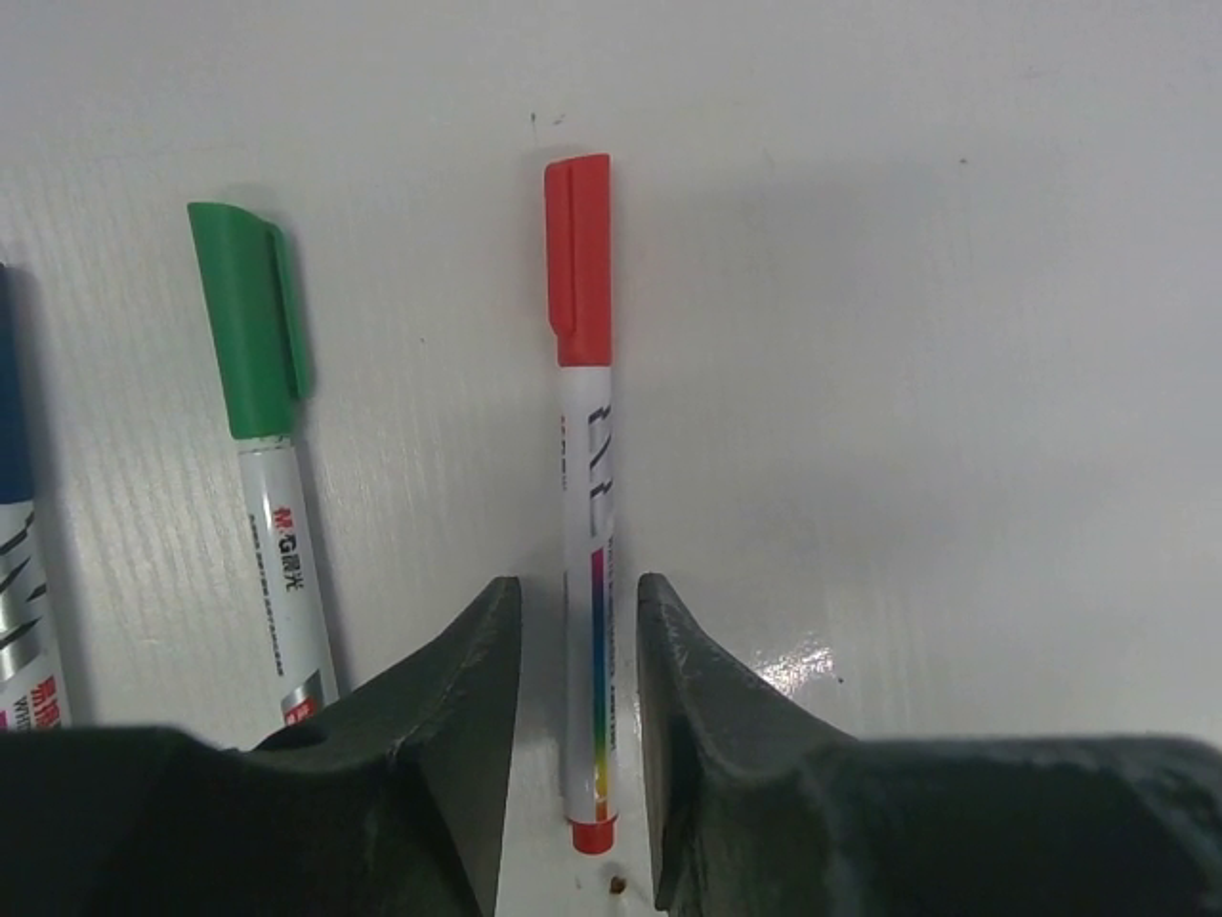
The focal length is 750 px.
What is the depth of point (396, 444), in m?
0.146
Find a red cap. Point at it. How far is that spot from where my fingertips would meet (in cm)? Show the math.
Where the fingertips would meet: pixel (579, 590), depth ≈ 14.8 cm
Red cap: pixel (575, 182), depth ≈ 13.8 cm
Forward = object depth - fingertip depth = 13.8 - 14.8 = -1.0 cm
Right of the fingertips ≈ 0.0 cm
Down from the fingertips ≈ -7.7 cm
Distance = √(forward² + right² + down²) = √((-1.0)² + 0.0² + (-7.7)²) = 7.8 cm
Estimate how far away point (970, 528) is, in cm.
17.3
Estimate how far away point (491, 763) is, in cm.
10.6
